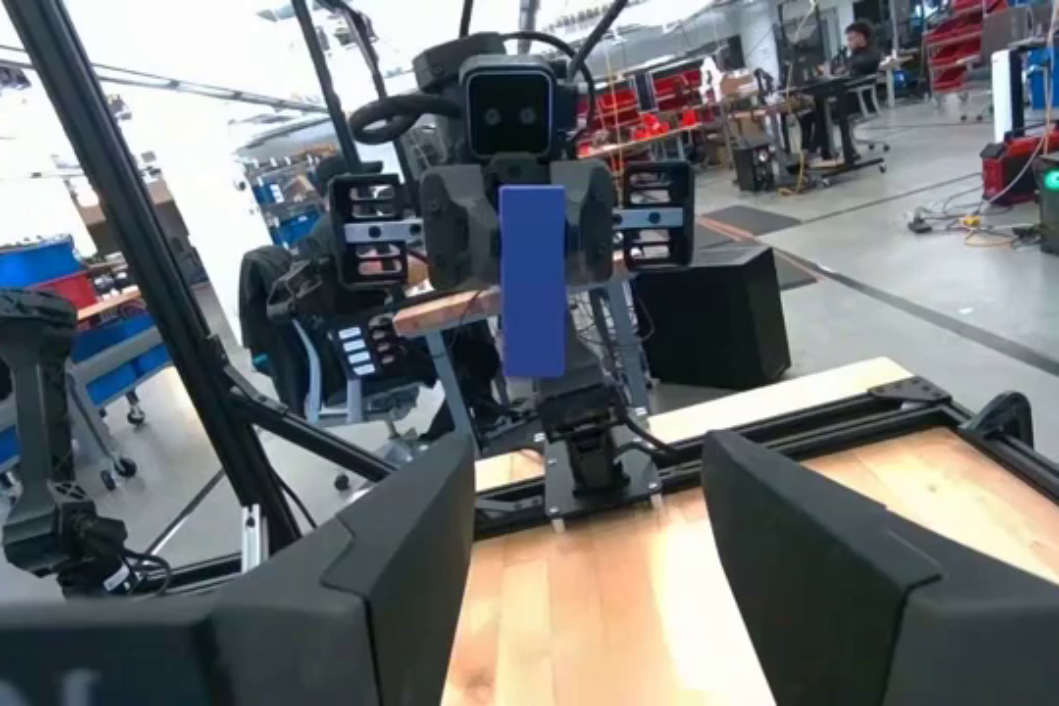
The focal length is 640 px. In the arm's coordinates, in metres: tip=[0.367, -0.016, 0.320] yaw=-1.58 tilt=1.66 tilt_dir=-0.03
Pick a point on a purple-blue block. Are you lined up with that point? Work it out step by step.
Purple-blue block: pixel (530, 204)
Going straight down, the gripper lands: below the image
Error right in the image ~ -0.005 m
Error up in the image ~ 0.135 m
Image right, in the arm's axes = (cos(yaw), sin(yaw)) = (cos(-1.58), sin(-1.58)) = (-0.009, -1.000)
Image up, in the arm's axes = (-sin(yaw), cos(yaw)) = (1.000, -0.009)
Move = error right * image right + error up * image up = -0.005 * (-0.009, -1.000) + 0.135 * (1.000, -0.009) = (0.135, 0.004) m
New position = tip + move = (0.367, -0.016) + (0.135, 0.004) = (0.502, -0.012) m
Distance to move = sqrt(0.135**2 + 0.004**2) = 0.135 m
Lined up (within 0.02 m)? 0.135 >= 0.02, so no
